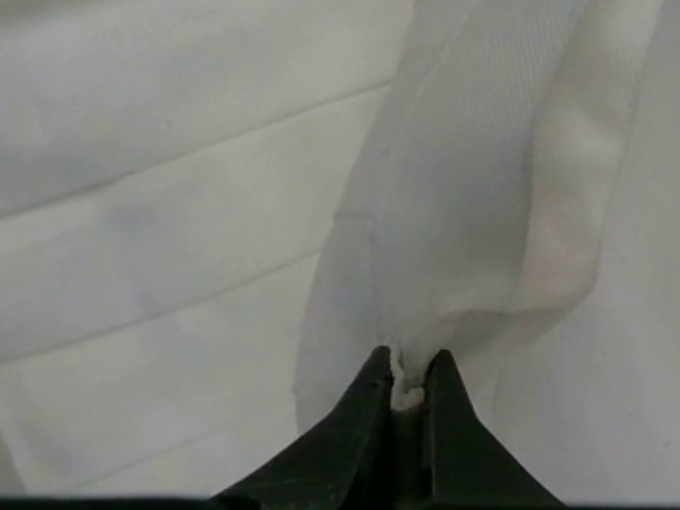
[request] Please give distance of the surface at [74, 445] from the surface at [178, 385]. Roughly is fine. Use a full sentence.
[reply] In the real scene, the surface at [74, 445] and the surface at [178, 385] are separated by 49 millimeters, point to point.
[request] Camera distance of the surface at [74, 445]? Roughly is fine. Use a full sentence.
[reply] Looking through the camera, the surface at [74, 445] is about 306 millimeters away.
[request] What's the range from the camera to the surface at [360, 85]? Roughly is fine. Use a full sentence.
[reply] The z-distance from the camera to the surface at [360, 85] is 260 millimeters.
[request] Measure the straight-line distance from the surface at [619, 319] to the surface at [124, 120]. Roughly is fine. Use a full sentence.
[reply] In the real scene, the surface at [619, 319] and the surface at [124, 120] are separated by 194 millimeters, point to point.
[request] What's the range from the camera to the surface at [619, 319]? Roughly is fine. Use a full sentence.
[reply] The distance between the lens and the surface at [619, 319] is 284 millimeters.
